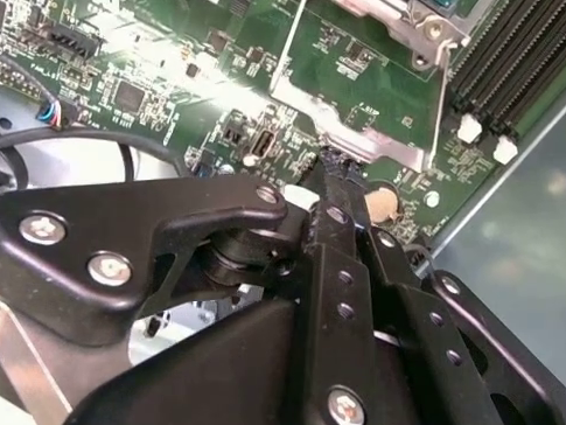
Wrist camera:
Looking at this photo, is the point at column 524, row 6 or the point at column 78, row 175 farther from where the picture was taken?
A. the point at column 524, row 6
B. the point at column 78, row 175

B

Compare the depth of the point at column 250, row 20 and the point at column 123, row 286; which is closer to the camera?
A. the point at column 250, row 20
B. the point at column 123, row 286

B

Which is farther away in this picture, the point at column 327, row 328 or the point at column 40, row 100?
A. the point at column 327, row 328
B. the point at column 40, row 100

B

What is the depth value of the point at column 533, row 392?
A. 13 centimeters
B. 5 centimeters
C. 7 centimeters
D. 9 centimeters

D

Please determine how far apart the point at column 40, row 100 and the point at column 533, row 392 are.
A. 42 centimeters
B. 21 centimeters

B

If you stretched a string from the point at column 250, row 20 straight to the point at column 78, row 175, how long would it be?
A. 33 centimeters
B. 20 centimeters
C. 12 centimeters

C

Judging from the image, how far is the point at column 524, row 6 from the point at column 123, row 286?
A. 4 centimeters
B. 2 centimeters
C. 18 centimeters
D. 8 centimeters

C

